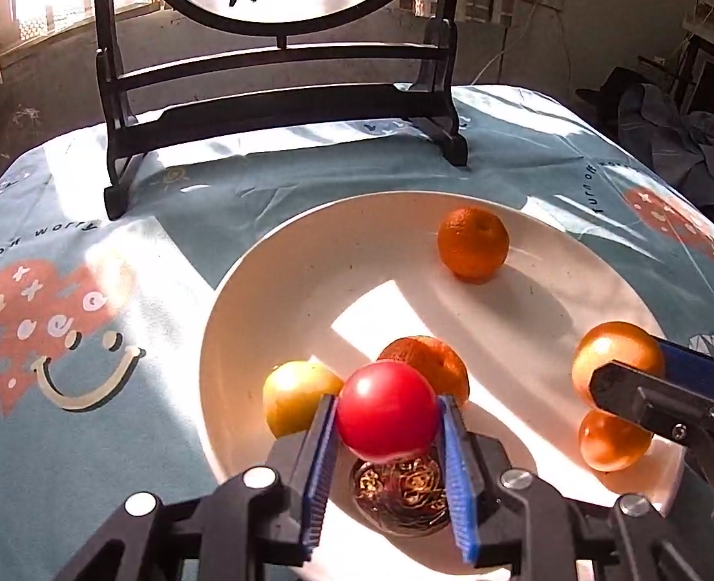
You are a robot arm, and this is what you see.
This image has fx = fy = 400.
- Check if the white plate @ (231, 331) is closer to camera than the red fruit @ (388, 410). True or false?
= false
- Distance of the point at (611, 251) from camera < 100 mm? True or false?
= false
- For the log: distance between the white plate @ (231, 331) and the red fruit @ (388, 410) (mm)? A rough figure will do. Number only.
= 112
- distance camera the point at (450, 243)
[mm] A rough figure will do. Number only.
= 235
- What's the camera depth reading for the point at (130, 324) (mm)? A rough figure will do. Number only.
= 219
